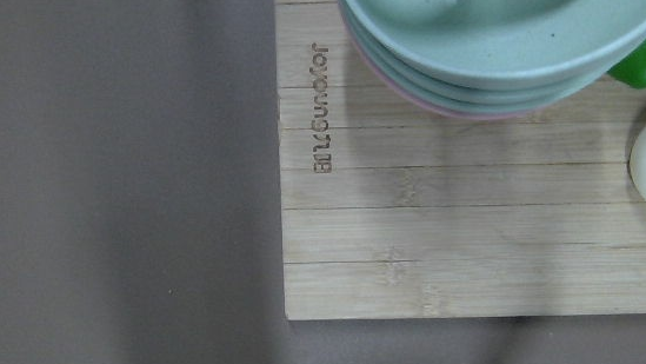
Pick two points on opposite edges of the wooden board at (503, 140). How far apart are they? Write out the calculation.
Physical size ≈ 19.9 cm
Endpoints: (280, 144), (633, 139)
Size in the image = √((633 − 280)² + (144 − 139)²) = 353 px
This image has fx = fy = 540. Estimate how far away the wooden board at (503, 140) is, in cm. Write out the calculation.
Distance from the camera = focal length × physical size ÷ size in the image = 540 × 19.9 ÷ 353 = 30.4 cm
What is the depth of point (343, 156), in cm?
31.0
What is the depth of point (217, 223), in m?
0.324
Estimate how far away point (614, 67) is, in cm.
27.2
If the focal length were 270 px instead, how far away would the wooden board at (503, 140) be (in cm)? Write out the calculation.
Distance from the camera = focal length × physical size ÷ size in the image = 270 × 19.9 ÷ 353 = 15.2 cm
